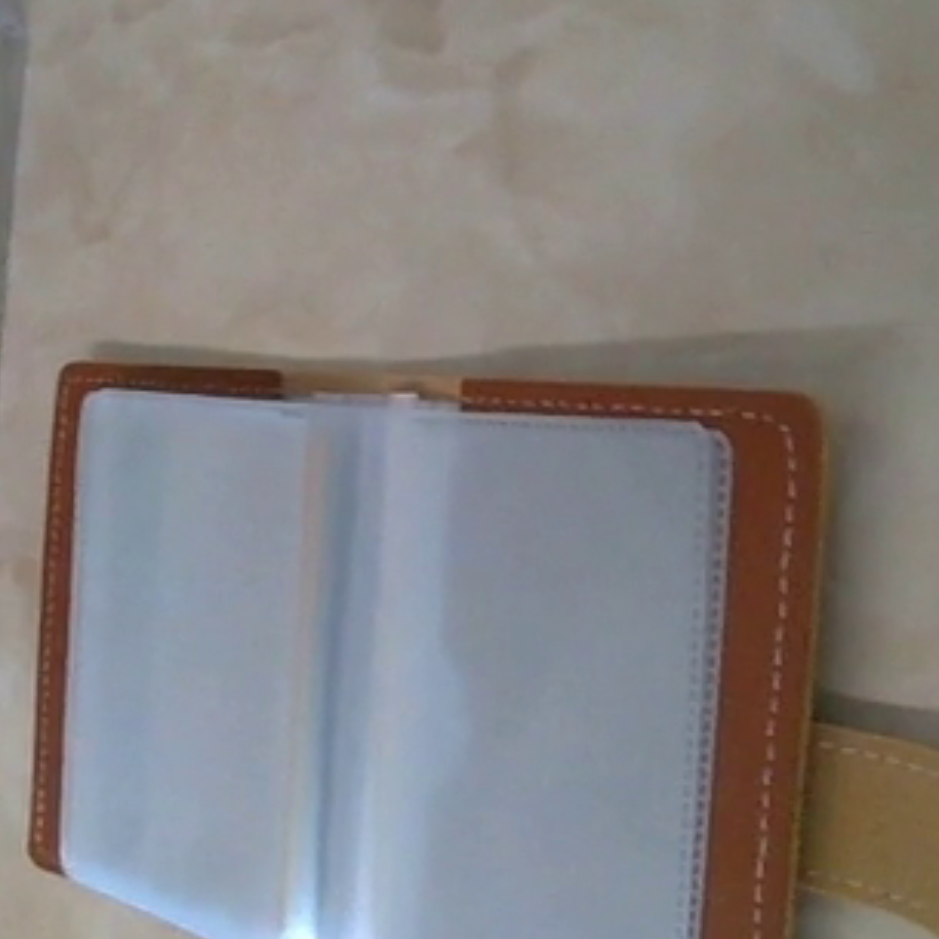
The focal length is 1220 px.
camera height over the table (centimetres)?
15.7
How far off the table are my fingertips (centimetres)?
8.4
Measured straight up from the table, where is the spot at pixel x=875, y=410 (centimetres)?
0.0
